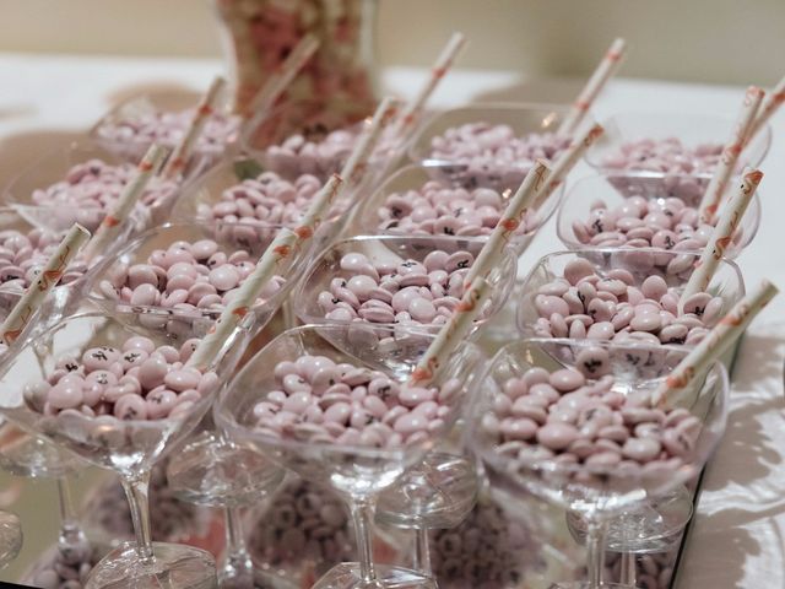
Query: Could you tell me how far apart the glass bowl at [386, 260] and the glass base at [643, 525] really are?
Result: 16.5cm
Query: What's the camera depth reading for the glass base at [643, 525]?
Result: 77.7cm
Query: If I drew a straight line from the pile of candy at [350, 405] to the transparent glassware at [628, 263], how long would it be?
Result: 16.9cm
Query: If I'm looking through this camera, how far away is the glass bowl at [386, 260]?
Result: 84.3cm
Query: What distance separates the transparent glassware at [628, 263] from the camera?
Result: 82.7cm
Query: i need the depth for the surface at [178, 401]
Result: 73.1cm
